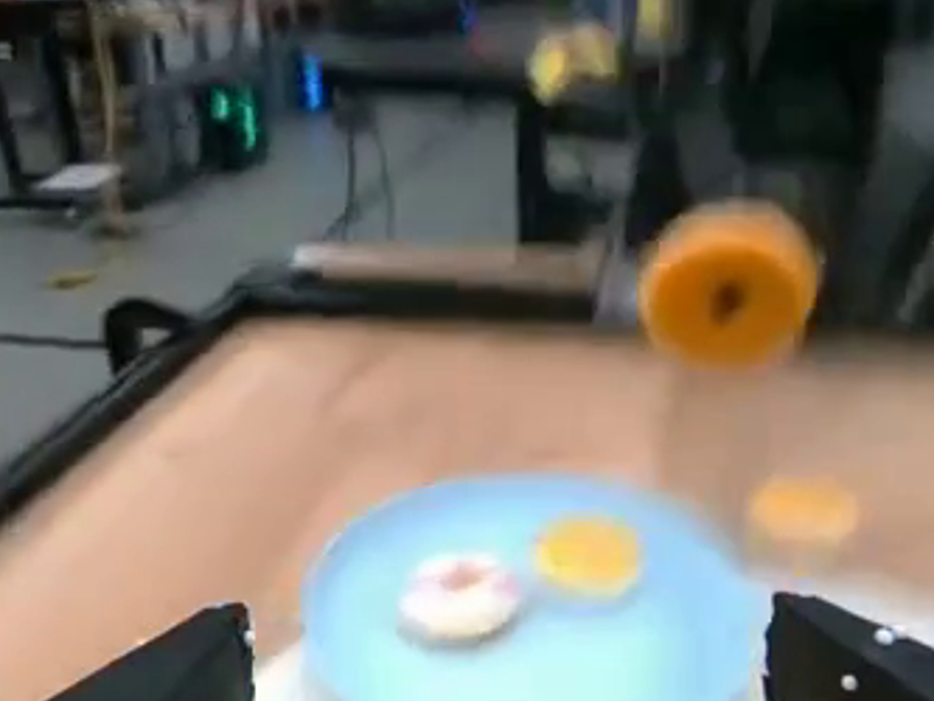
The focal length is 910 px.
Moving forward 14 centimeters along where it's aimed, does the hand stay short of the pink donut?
Yep.

